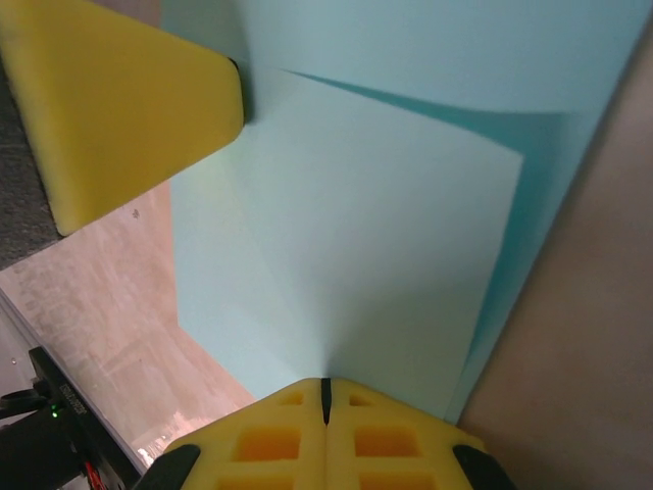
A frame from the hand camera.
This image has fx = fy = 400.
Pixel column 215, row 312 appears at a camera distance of 12.1 centimetres.
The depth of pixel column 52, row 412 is 31.7 centimetres.
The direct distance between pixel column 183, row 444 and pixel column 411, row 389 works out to 4.2 centimetres.
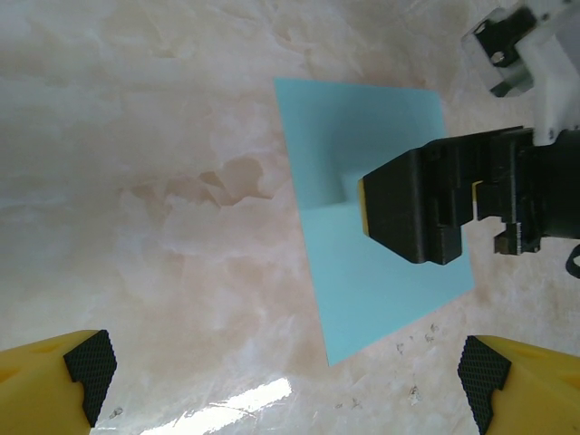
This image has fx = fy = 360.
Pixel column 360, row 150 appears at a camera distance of 26.8 centimetres.
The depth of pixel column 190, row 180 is 19.0 centimetres.
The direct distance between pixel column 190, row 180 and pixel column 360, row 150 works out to 13.6 centimetres.
